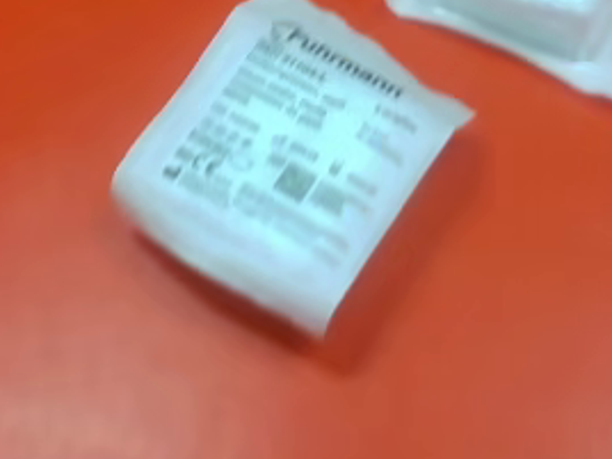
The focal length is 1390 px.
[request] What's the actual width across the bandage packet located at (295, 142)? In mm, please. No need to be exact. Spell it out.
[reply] sixty-nine millimetres
